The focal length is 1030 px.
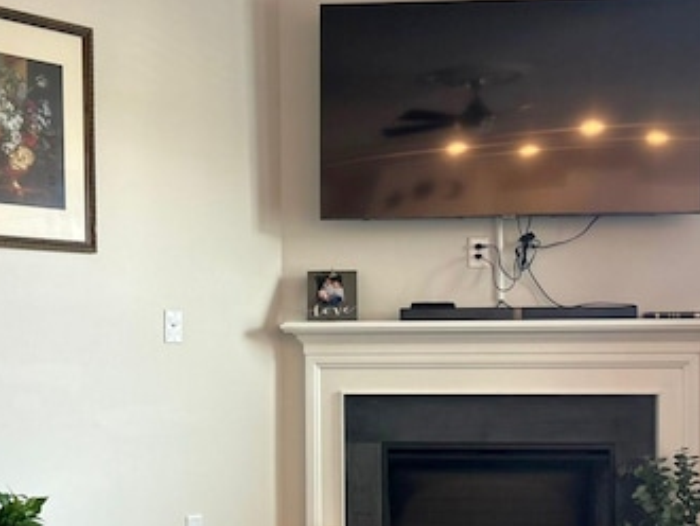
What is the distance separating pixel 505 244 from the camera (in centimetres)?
394

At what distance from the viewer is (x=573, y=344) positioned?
3.79 meters

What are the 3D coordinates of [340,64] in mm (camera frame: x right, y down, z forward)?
(-39, -713, 3824)

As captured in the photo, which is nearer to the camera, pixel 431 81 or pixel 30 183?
pixel 30 183

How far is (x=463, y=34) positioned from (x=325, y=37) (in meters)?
0.49

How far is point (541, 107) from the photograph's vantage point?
12.6 feet

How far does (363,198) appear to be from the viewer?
3796 millimetres

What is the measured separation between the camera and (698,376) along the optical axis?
12.6ft

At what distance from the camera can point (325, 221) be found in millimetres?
3941

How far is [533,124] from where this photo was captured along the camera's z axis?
12.5 feet

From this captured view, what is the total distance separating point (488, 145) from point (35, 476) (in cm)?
196

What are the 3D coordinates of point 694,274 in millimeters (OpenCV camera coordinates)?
(1266, 50, 3949)

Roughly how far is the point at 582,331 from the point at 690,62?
1.02m

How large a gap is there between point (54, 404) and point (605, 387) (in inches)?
77.0

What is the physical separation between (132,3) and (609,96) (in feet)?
5.60

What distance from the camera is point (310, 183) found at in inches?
156

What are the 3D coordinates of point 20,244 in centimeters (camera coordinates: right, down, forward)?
(-102, -6, 314)

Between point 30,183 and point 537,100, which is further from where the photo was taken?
point 537,100

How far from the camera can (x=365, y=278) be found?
393cm

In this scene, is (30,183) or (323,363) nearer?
(30,183)

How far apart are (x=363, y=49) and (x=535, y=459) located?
163 centimetres
